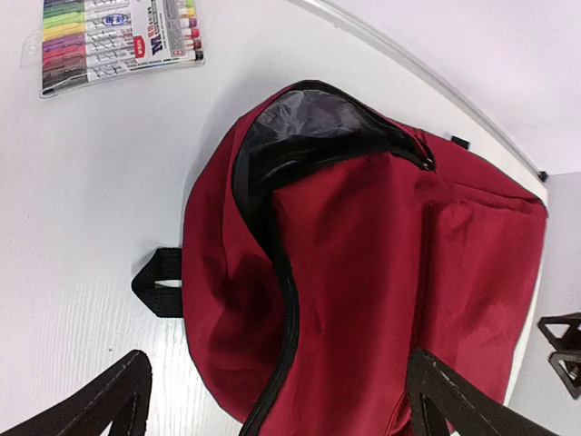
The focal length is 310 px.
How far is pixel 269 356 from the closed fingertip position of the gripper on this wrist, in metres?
0.141

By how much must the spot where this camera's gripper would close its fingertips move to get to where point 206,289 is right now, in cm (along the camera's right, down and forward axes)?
(-5.4, 0.2, 11.6)

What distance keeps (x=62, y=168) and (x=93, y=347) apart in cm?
14.4

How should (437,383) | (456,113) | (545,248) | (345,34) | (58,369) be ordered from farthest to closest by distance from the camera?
(545,248) > (456,113) > (345,34) > (58,369) > (437,383)

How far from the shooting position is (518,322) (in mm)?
249

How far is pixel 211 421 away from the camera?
0.771 ft

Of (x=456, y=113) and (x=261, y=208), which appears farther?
(x=456, y=113)

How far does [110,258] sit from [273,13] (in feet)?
0.916

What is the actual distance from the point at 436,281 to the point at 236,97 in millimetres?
222

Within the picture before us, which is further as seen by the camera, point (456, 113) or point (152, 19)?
point (456, 113)

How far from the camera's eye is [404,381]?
0.205 m

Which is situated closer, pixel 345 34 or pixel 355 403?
pixel 355 403

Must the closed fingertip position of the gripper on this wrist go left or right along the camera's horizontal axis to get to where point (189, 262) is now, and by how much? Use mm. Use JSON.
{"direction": "left", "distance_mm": 68}

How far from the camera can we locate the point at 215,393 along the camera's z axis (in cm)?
22.2

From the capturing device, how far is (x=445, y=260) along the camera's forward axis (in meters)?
0.207

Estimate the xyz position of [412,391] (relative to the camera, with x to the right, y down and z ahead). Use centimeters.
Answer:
(4.5, 6.2, 8.8)

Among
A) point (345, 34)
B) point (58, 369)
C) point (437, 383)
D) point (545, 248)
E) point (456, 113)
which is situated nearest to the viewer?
point (437, 383)

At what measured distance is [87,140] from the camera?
0.676 feet

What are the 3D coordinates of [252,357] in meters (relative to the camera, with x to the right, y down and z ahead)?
(-0.023, 0.112, 0.221)

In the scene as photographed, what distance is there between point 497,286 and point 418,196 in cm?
12.4

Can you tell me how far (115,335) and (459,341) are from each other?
282 millimetres

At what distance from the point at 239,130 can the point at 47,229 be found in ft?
0.549

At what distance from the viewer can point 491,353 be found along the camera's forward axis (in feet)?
0.760

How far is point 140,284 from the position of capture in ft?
0.690

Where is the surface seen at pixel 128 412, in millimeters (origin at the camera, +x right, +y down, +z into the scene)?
(-50, 64, 77)

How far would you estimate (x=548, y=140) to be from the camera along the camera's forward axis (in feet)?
1.430

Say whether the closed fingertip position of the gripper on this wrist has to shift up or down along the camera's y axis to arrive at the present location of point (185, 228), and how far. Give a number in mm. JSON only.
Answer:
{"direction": "up", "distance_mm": 40}
